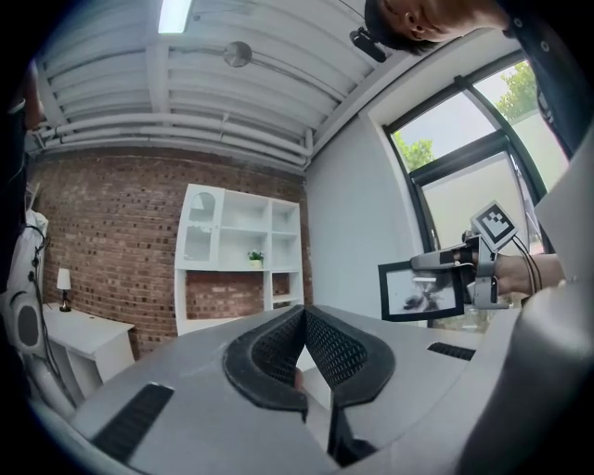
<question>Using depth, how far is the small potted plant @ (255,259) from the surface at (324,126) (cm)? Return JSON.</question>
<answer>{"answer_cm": 169.5}</answer>
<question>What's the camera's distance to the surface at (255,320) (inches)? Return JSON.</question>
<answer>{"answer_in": 3.3}</answer>
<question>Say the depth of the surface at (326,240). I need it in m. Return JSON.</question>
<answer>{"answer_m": 1.536}</answer>
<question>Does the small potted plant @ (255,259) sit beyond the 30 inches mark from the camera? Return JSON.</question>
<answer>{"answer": true}</answer>
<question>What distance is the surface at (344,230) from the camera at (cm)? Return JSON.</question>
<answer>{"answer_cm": 132.8}</answer>
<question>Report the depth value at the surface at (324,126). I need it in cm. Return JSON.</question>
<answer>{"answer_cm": 142.3}</answer>
